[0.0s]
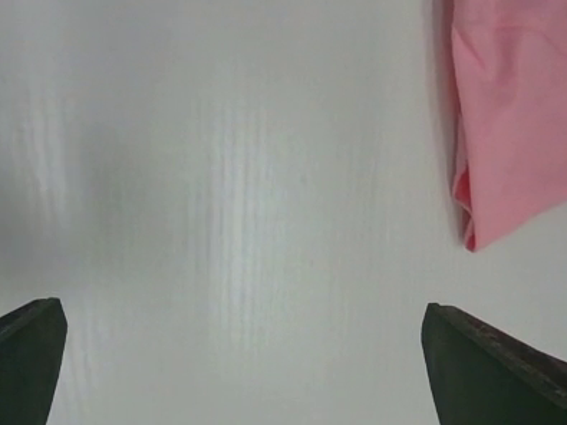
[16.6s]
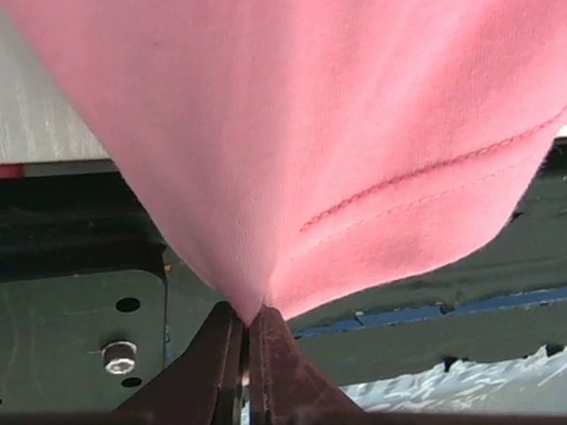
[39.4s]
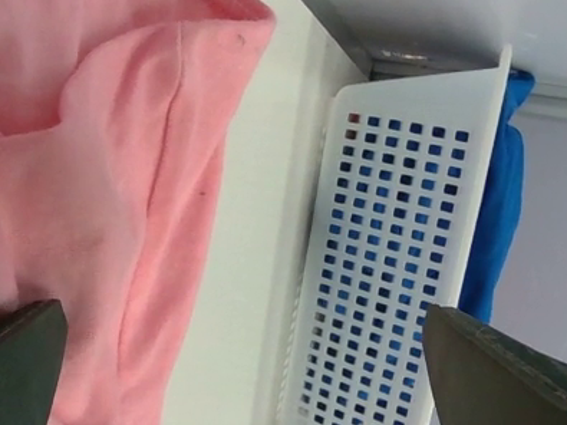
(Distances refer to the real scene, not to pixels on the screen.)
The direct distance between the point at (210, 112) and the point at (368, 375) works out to 11 inches.
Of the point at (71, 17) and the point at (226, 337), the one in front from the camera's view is the point at (71, 17).
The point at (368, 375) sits 16 inches from the camera.
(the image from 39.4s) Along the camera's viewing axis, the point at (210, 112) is 8 inches out.
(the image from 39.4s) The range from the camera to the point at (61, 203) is 5 inches.
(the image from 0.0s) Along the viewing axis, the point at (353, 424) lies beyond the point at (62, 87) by 3 inches.
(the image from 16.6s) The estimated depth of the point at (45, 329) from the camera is 6 inches.
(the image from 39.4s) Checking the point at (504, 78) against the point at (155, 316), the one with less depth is the point at (155, 316).
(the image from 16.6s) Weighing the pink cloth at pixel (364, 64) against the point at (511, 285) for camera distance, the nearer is the pink cloth at pixel (364, 64).
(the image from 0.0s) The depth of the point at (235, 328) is 10 inches.
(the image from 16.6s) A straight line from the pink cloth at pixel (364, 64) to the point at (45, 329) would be 4 inches long.
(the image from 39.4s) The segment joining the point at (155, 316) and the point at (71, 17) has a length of 4 inches.
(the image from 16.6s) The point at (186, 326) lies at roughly 7 inches from the camera.
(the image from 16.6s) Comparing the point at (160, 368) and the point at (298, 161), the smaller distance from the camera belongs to the point at (298, 161).
